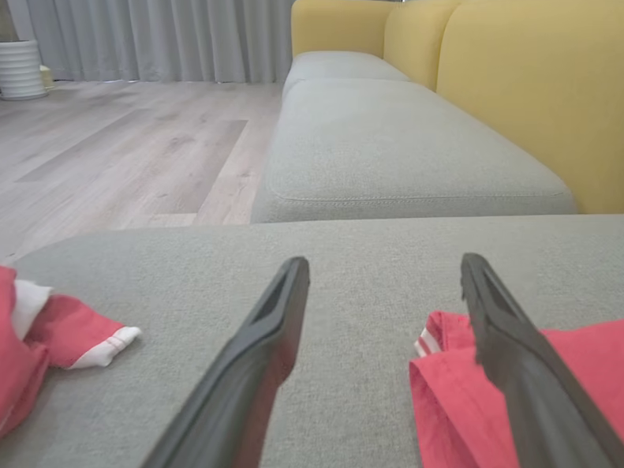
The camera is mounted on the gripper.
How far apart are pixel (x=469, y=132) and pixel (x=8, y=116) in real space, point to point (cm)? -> The segment joining pixel (x=469, y=132) and pixel (x=8, y=116) has a length of 277.4 centimeters.
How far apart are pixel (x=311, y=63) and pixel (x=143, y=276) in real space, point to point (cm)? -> The segment joining pixel (x=311, y=63) and pixel (x=143, y=276) has a length of 187.7 centimeters.
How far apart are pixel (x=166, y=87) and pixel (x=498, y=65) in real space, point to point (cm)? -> The segment joining pixel (x=166, y=87) and pixel (x=498, y=65) has a length of 300.7 centimeters.
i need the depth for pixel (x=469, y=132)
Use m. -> Along the camera's viewing axis, pixel (x=469, y=132) is 0.803 meters out.
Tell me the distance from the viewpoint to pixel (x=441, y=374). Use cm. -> Pixel (x=441, y=374) is at a depth of 19.3 centimeters.
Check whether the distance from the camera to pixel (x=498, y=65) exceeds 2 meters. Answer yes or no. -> no
